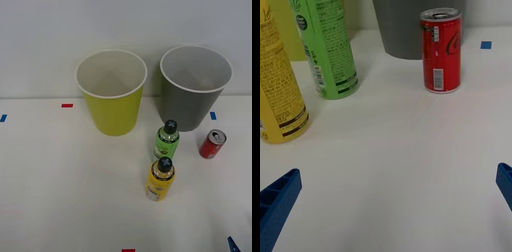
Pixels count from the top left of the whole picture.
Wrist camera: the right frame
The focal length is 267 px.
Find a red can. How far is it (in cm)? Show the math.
Location: (442, 51)
Endpoints: (440, 8), (444, 92)
Apparent size = √((444 - 440)² + (92 - 8)²) = 84 px
Real size ≈ 11.2 cm
Depth = focal length × real size / apparent size = 267 × 11.2 / 84 = 35.6 cm
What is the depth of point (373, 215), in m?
0.223
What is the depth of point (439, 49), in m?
0.331
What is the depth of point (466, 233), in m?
0.201
